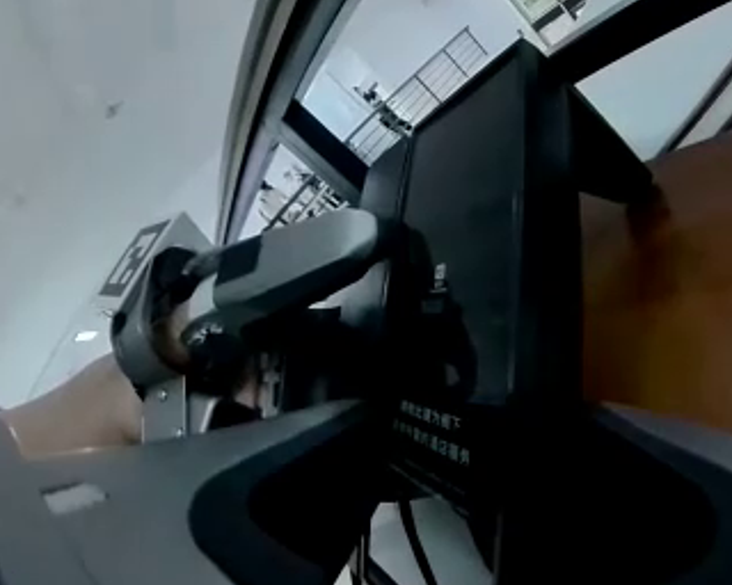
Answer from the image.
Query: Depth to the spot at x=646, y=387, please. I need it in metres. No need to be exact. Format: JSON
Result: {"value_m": 0.10}
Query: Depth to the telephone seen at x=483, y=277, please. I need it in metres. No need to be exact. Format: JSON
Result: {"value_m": 0.09}
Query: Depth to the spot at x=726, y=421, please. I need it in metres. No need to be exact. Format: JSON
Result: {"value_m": 0.07}
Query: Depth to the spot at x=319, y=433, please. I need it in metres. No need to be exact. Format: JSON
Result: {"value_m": 0.08}
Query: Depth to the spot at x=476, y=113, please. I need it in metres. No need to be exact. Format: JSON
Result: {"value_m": 0.10}
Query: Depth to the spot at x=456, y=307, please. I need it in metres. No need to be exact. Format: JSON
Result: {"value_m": 0.10}
